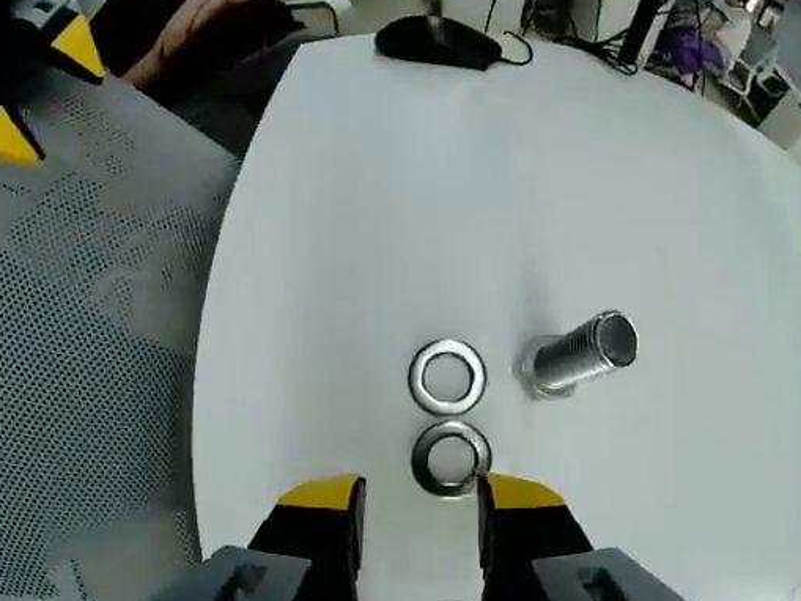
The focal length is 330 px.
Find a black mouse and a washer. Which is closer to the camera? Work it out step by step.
Black mouse: at (466, 52), depth: about 20.5 cm
Washer: at (461, 351), depth: about 15.9 cm
Depths: 15.9 < 20.5
Answer: washer
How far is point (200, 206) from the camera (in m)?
0.196
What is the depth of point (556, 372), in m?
0.122
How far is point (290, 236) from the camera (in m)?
0.180
